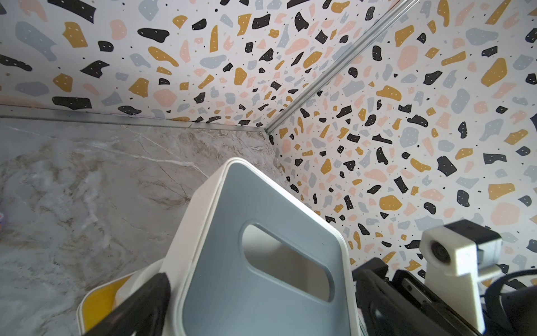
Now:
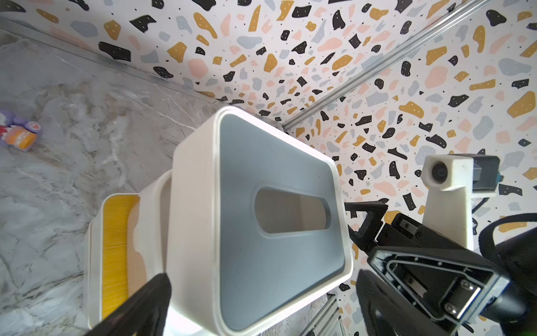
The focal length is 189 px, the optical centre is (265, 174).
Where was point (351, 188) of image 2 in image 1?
[343, 180]
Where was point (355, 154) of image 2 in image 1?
[341, 147]
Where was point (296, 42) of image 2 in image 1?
[262, 51]
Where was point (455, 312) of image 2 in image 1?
out of view
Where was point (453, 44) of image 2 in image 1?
[419, 22]
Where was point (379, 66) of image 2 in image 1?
[350, 55]
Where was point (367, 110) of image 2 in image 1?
[346, 100]
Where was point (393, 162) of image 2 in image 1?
[380, 148]
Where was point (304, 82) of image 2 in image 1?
[279, 86]
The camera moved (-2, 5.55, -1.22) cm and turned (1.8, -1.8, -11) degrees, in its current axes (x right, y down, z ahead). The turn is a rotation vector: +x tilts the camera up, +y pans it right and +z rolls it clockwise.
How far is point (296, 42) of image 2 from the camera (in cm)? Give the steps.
Match in image 1: (262, 51)
Lens distortion: small, but non-square pixels can throw off triangulation
Depth ~ 50.2 cm
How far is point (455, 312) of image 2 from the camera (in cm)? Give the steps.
Match in image 1: out of view, so can't triangulate
Depth ~ 13.7 cm
